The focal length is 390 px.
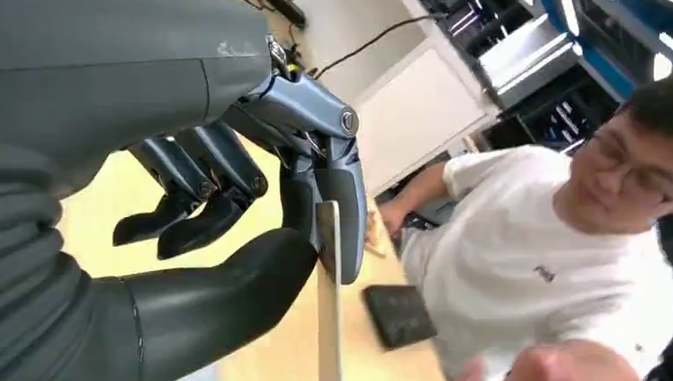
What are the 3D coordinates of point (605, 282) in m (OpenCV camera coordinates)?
(0.442, 0.151, 0.657)

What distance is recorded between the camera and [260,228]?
0.408m

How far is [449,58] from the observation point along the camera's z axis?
0.485m

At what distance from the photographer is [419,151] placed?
62.0 centimetres

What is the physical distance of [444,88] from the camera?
0.524 metres

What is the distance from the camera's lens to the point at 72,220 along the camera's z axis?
24.7 cm

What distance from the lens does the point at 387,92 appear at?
1.646ft

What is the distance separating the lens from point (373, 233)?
610 mm

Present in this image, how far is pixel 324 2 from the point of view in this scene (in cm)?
92.5

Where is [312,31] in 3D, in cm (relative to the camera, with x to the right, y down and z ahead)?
(-5.8, -38.0, 92.6)

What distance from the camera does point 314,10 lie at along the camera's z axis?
3.088ft

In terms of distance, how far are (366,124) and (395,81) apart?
2.93 inches

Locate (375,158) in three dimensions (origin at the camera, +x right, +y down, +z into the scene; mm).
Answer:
(59, -50, 603)

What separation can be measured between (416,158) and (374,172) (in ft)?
0.228
